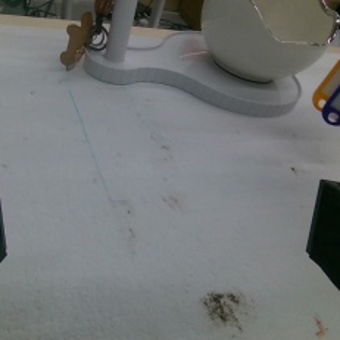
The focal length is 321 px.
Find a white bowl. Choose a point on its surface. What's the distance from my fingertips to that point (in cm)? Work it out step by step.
Where the fingertips would meet: pixel (150, 195), depth: about 11.4 cm
White bowl: pixel (259, 34), depth: about 29.3 cm
Ahead = object depth - fingertip depth = 29.3 - 11.4 = 17.9 cm
Right of the fingertips: about 11.6 cm
Down from the fingertips: about -13.6 cm
Total distance = sqrt(ahead^2 + right^2 + down^2) = sqrt(17.9^2 + 11.6^2 + (-13.6)^2) = 25.3 cm
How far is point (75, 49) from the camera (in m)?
0.302
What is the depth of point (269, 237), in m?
0.213
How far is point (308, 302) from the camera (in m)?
0.184
